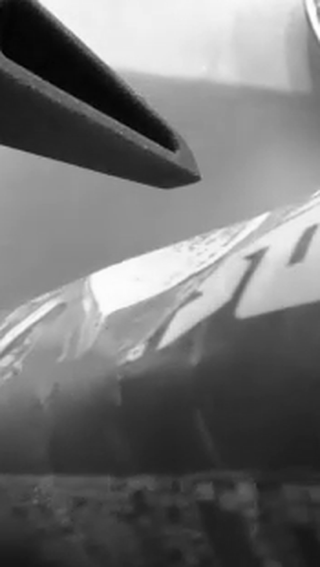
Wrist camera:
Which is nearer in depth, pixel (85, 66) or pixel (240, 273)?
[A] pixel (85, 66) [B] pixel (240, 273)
[B] pixel (240, 273)
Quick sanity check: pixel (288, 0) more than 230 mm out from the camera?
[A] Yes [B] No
[A] Yes
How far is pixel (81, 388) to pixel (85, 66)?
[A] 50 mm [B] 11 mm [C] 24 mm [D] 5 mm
[A] 50 mm
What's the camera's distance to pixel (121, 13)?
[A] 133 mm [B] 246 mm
[B] 246 mm
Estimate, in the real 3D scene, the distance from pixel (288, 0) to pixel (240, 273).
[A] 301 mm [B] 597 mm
[A] 301 mm
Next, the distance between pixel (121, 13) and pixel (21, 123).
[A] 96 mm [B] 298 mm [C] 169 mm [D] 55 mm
[C] 169 mm
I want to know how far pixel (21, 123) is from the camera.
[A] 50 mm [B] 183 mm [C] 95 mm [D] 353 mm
[C] 95 mm
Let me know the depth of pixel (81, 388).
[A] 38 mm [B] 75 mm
[B] 75 mm
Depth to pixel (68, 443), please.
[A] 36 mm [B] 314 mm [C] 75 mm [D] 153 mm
[C] 75 mm
